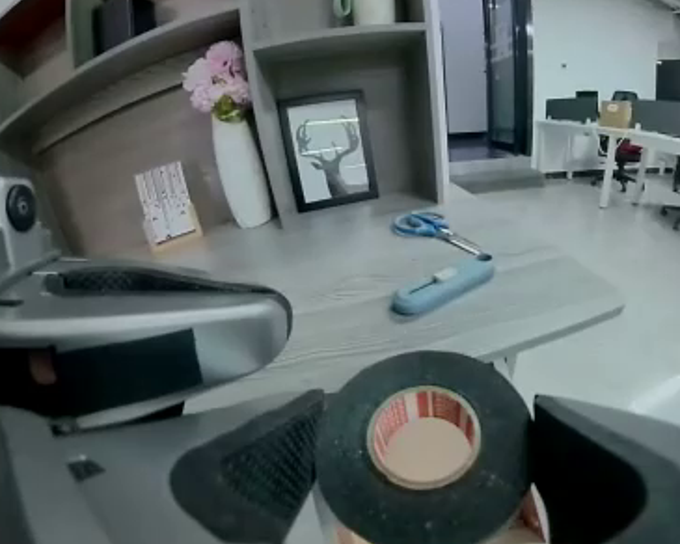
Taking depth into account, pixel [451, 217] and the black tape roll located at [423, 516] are 36.6 cm apart.
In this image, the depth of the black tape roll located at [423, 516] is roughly 6.3 cm.
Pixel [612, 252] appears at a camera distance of 122.5 cm.
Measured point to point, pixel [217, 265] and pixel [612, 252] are 202.9 cm apart.
